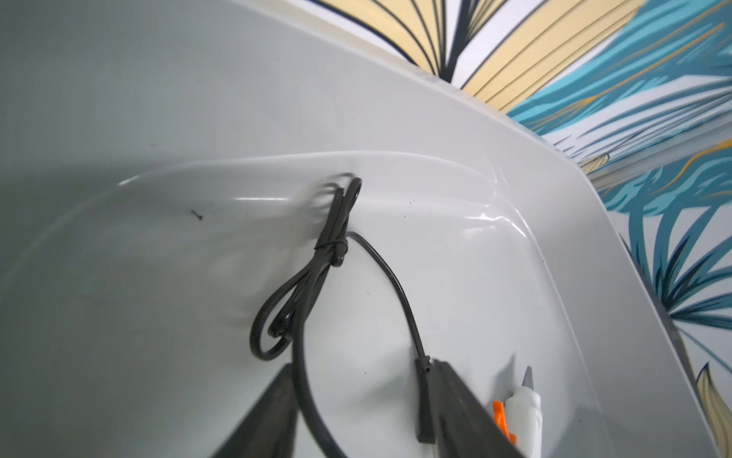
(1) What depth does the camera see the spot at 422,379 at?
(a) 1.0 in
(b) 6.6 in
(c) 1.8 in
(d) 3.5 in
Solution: (b)
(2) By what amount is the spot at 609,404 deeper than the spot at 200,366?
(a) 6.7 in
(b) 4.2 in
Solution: (a)
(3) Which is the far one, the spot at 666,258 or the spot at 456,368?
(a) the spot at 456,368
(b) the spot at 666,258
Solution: (b)
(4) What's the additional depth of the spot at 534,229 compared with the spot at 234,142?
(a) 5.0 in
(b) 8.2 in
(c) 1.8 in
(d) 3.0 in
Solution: (b)
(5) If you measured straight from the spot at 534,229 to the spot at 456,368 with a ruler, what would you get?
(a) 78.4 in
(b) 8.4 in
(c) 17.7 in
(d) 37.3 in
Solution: (b)
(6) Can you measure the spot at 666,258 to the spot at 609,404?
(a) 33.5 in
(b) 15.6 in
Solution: (b)
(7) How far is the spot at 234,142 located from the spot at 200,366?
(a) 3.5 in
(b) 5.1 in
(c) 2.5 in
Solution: (a)
